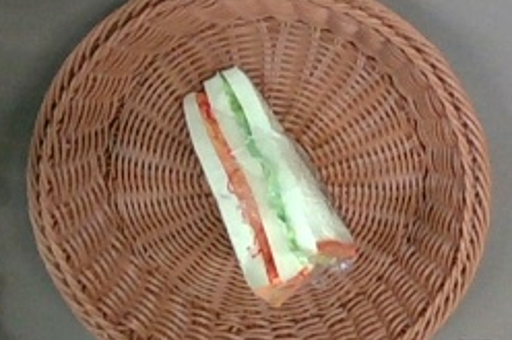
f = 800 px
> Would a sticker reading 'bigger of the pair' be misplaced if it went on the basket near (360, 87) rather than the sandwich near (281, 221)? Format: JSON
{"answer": "no"}
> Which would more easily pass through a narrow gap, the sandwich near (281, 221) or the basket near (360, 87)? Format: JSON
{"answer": "the sandwich"}
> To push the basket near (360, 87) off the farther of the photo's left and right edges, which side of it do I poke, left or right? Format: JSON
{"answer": "right"}
